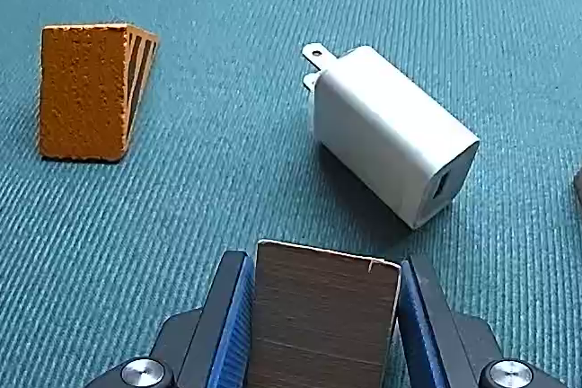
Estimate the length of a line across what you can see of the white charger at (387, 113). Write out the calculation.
True size ≈ 3.0 cm
Edges: (342, 164), (414, 83)
Size in pixels = √((414 - 342)² + (164 - 83)²) = 108 px
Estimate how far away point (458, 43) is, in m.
0.202
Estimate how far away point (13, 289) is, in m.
0.128
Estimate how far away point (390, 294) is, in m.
0.103
